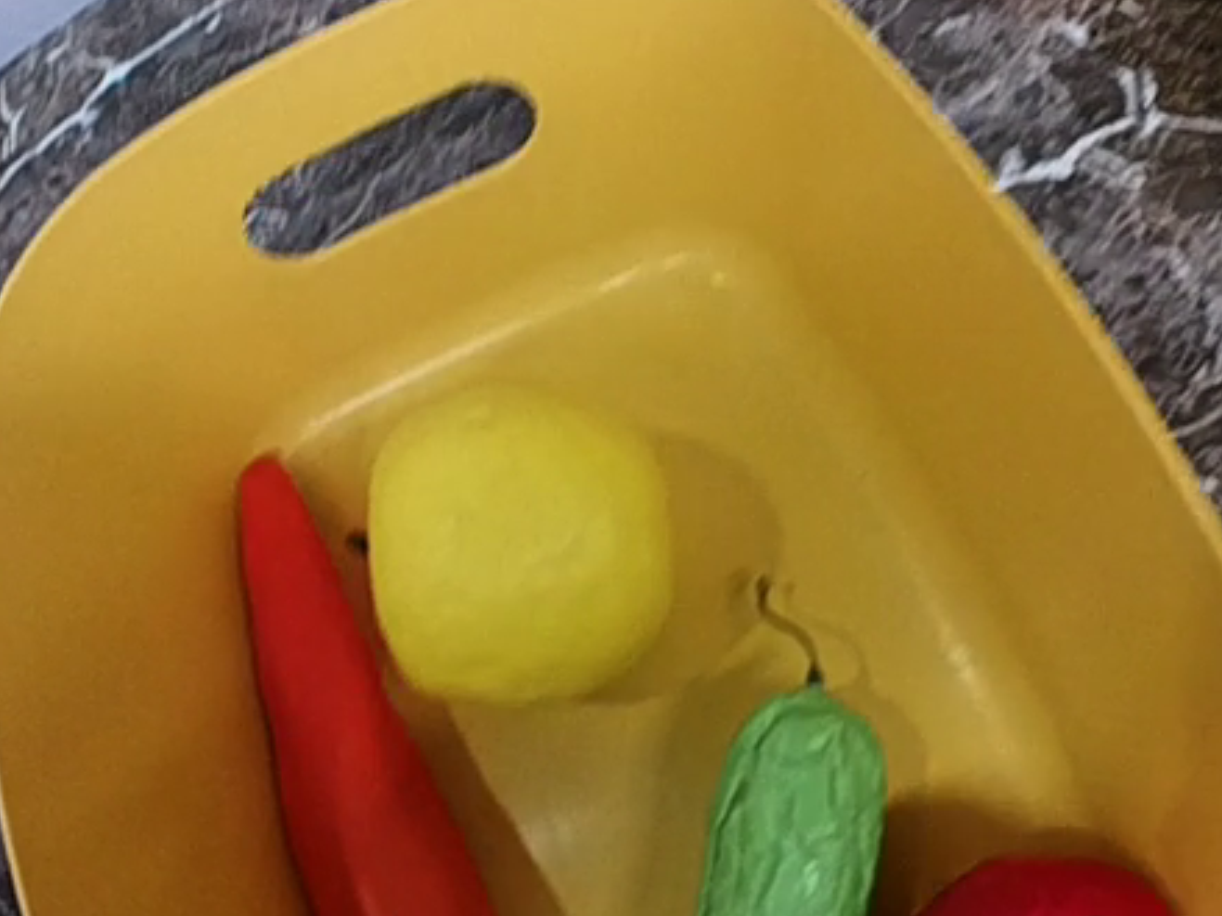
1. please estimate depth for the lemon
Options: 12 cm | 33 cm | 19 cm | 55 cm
19 cm
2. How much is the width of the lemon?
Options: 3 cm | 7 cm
7 cm
